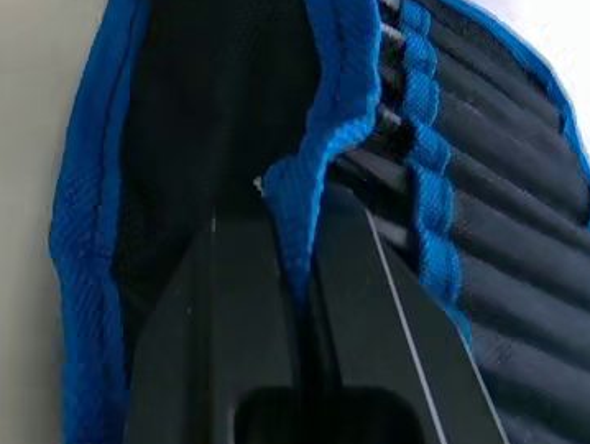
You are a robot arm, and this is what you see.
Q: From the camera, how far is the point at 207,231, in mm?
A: It's 76 millimeters away.
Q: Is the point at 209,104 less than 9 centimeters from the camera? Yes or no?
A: no
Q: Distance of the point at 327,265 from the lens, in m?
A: Estimated at 0.071 meters.
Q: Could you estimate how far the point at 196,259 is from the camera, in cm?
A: Somewhere near 7.3 centimeters.
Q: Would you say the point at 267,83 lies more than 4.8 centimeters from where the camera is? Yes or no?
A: yes
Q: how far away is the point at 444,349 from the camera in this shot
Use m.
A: Estimated at 0.067 meters.
